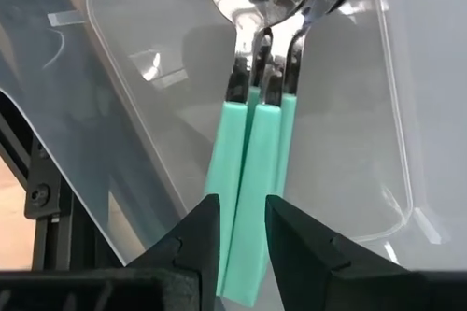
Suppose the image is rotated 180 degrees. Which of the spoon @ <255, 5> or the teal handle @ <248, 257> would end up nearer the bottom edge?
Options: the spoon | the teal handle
the spoon

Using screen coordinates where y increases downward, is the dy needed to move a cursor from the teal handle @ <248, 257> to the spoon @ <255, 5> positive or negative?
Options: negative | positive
negative

